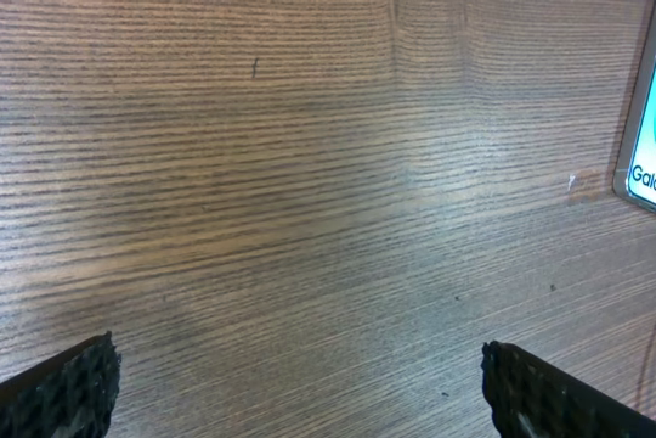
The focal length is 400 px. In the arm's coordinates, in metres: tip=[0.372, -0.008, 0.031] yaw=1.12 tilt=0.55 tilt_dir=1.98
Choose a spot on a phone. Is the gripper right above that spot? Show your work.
Phone: pixel (655, 175)
Going straight down, the gripper lands at: (256, 309)
Offset right in the picture ~ 0.228 m
Offset up in the picture ~ 0.055 m
Picture right, in the arm's axes = (cos(yaw), sin(yaw)) = (cos(1.12), sin(1.12)) = (0.436, 0.900)
Picture up, in the arm's axes = (-sin(yaw), cos(yaw)) = (-0.900, 0.436)
Move = offset right * picture right + offset up * picture up = 0.228 * (0.436, 0.900) + 0.055 * (-0.900, 0.436) = (0.050, 0.229) m
New position = tip + move = (0.372, -0.008) + (0.050, 0.229) = (0.422, 0.221) m
Distance to move = sqrt(0.050**2 + 0.229**2) = 0.234 m
Lined up (within 0.02 m)? 0.234 >= 0.02, so no
